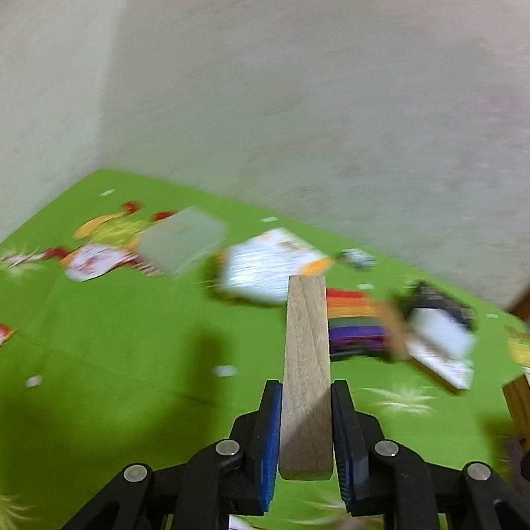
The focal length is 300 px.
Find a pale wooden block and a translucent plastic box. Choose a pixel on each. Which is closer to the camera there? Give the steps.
Pale wooden block: at (306, 345), depth ≈ 12.8 cm
Translucent plastic box: at (182, 238), depth ≈ 25.8 cm
Compare the depths: 12.8 < 25.8
Closer to the camera: pale wooden block
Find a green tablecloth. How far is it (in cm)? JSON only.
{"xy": [110, 365], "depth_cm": 18.0}
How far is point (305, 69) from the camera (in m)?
0.266
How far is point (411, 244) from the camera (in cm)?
42.8
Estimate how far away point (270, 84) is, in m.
0.280
